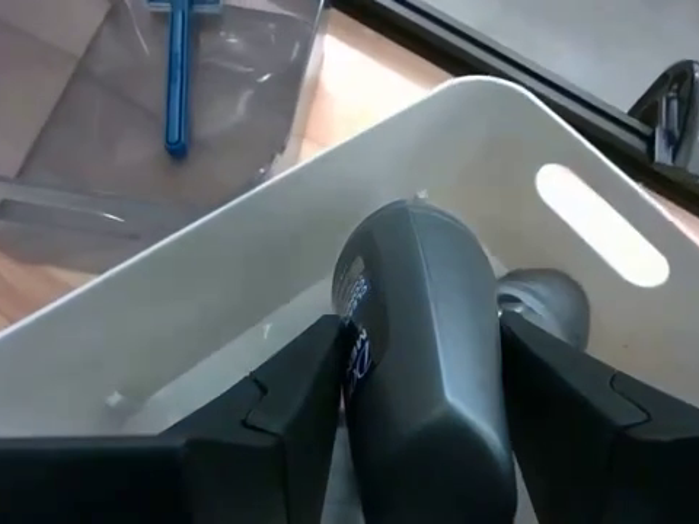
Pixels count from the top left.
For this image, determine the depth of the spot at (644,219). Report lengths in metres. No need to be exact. approx. 0.15 metres
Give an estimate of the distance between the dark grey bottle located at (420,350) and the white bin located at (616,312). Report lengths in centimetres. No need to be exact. approx. 13 centimetres
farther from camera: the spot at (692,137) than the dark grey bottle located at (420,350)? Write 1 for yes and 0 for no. 1
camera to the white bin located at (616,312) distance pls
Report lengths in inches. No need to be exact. approx. 7 inches
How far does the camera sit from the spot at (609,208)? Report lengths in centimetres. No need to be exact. approx. 18 centimetres
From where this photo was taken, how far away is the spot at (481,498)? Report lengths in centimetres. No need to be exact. approx. 6 centimetres
